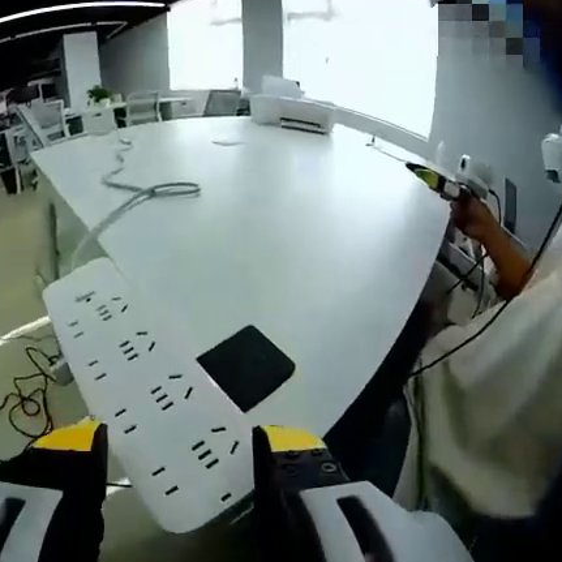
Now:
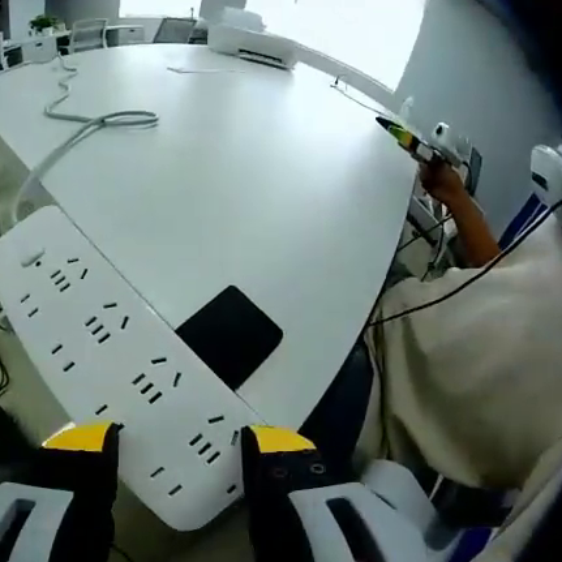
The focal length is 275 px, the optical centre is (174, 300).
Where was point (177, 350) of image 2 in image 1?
[195, 372]
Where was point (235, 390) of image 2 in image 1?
[245, 412]
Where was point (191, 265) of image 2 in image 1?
[216, 308]
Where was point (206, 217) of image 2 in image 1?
[235, 270]
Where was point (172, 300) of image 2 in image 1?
[197, 335]
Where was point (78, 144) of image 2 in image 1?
[131, 210]
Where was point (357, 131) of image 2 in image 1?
[390, 184]
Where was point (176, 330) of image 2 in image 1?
[197, 358]
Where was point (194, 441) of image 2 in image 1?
[196, 447]
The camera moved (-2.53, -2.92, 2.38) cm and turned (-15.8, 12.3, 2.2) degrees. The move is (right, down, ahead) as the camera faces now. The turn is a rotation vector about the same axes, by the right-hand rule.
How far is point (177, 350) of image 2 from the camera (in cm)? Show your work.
Same point in image 1: (195, 372)
Lens distortion: small
Corrected for the turn = (195, 372) rotated by (15.8, -12.3, -2.2) degrees = (137, 295)
Disparity in y = 295 - 350 = -55 px
Pixels from centre = 295 - 300 = -5 px
Depth = (focal length × move down - pixels from centre × move ahead) / disparity = (275 × (-2.92) - (-5) × 2.38) / (-55) = (-803 - (-11.9)) / (-55) = -791.1 / (-55) = 14.4 cm
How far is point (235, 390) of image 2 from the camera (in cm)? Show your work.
Same point in image 1: (245, 412)
Lens distortion: too large to triangulate
Depth by eye ≈ 14.8 cm
